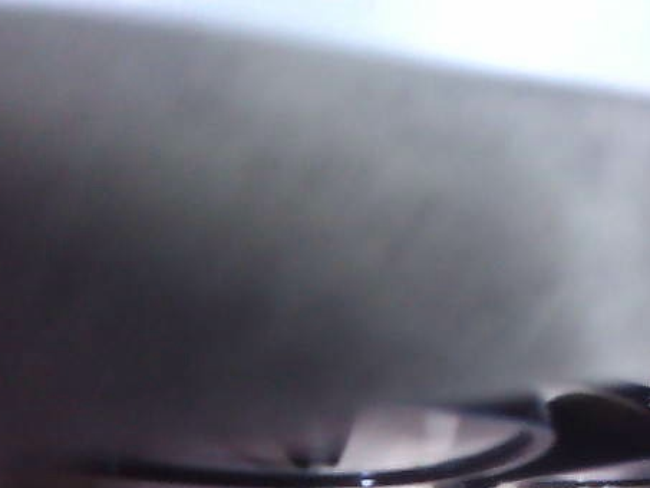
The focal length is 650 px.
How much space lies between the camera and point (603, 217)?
14.1cm

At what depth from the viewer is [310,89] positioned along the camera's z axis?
11.3 cm

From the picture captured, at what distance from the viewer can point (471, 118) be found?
12.6 cm

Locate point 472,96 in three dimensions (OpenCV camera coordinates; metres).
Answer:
(0.029, -0.029, 0.126)

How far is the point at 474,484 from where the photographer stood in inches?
5.06

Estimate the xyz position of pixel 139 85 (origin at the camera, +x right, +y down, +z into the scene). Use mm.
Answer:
(-28, -24, 101)

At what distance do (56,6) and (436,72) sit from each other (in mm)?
65

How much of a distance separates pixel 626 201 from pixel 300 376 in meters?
0.085

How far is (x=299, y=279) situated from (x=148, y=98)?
0.037 metres

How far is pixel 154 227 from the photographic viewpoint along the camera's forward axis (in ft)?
0.334

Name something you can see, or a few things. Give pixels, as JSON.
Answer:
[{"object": "glasses", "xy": [597, 418]}]

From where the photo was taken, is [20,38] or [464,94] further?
[464,94]

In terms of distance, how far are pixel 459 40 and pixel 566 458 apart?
0.091 meters

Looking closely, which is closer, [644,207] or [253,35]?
[253,35]

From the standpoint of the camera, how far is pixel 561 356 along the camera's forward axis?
138 millimetres

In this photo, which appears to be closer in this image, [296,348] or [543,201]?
[296,348]

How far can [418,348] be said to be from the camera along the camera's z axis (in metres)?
0.122

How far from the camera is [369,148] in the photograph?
0.117 metres
